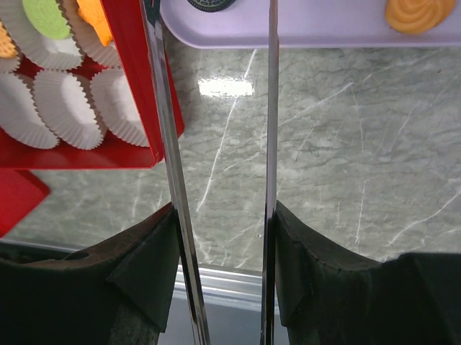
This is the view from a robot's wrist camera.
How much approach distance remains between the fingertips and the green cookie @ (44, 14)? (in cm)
17.4 centimetres from the fingertips.
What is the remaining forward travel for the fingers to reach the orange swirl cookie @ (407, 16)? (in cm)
11.8 centimetres or so.
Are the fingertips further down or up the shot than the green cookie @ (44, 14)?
In the shot, the fingertips appear further down.
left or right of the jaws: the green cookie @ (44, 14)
My answer: left.
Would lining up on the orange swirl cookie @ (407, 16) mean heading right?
Yes.
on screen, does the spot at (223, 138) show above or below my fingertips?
In the 2D image, the spot at (223, 138) is above the fingertips.
